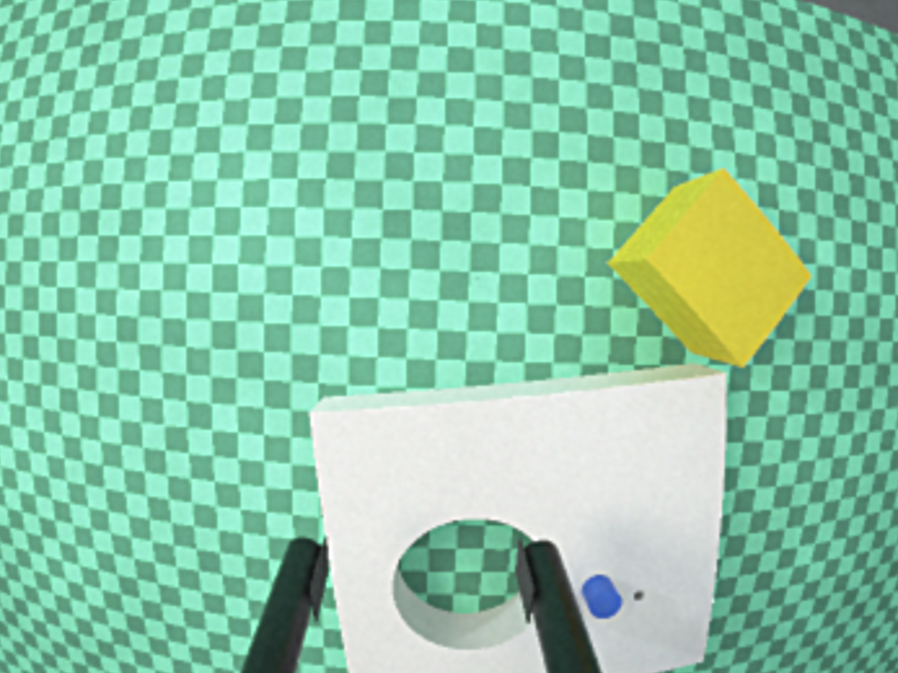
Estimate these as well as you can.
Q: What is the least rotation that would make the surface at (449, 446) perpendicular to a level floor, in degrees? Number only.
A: 90
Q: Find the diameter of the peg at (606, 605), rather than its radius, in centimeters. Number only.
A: 1.2
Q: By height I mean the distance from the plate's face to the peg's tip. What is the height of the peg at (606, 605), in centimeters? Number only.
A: 1.2
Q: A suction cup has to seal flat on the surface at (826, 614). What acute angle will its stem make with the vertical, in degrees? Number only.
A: 0
